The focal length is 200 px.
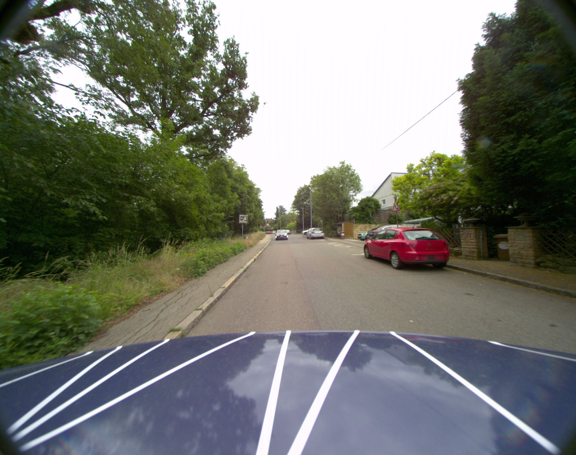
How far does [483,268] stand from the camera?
658cm

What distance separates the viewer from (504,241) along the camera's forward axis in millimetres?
7004

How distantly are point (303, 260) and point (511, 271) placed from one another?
23.4ft

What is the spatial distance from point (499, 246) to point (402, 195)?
659cm

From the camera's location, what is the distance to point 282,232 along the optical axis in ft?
98.8

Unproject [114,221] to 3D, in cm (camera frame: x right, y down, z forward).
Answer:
(-685, -31, 794)

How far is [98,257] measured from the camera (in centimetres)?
683

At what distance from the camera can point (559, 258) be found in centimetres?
529

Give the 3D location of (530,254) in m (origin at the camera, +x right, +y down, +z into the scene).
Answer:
(6.84, 0.69, 5.73)

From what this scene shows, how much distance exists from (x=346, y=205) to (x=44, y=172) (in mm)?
25165

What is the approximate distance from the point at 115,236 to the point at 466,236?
13.3 m

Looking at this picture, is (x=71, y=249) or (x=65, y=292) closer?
(x=65, y=292)

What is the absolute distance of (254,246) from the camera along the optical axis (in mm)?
18273

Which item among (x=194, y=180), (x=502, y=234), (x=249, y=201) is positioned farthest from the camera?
(x=249, y=201)

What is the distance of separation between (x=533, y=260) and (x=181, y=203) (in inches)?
500

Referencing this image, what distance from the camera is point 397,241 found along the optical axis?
698 centimetres

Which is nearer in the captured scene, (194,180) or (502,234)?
(502,234)

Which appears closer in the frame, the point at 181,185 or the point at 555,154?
the point at 555,154

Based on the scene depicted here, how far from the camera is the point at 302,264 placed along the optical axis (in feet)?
29.8

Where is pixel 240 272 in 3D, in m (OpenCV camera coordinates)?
(-1.79, 1.56, 7.36)

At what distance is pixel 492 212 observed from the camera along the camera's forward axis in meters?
9.26

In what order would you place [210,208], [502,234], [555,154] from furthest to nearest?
1. [210,208]
2. [502,234]
3. [555,154]

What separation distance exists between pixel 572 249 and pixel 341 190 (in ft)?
73.4
